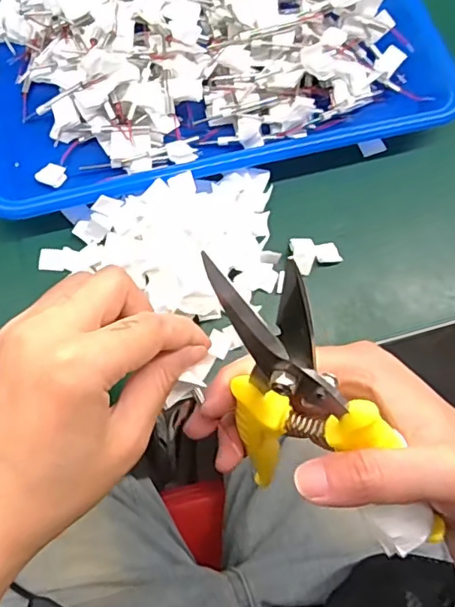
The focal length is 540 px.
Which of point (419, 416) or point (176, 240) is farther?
point (176, 240)

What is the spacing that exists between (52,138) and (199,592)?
13.99 inches

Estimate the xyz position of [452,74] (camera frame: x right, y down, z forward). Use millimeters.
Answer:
(150, -157, 383)

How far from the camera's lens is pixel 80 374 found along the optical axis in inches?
7.39

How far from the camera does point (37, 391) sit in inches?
7.44

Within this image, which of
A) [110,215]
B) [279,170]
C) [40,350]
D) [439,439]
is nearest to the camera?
[40,350]

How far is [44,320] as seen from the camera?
200mm

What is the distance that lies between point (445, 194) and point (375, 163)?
0.051 m

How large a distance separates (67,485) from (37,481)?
0.041 feet

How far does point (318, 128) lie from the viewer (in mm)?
373

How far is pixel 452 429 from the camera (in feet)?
0.780

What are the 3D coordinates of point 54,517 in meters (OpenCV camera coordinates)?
(-0.066, 0.080, 0.201)

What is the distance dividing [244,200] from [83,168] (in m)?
0.108

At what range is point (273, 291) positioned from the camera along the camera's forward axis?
34.5cm

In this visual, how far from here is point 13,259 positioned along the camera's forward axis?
328mm

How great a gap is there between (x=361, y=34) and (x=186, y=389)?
28.7cm

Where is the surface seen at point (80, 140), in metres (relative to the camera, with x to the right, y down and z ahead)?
(-0.100, -0.110, 0.345)

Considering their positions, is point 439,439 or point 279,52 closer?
point 439,439

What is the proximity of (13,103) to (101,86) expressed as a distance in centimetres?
7.1

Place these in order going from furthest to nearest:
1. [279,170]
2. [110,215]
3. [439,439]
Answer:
[279,170], [110,215], [439,439]

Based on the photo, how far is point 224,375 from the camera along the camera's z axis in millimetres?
247

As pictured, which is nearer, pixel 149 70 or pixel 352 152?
pixel 149 70

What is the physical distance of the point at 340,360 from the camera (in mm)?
255
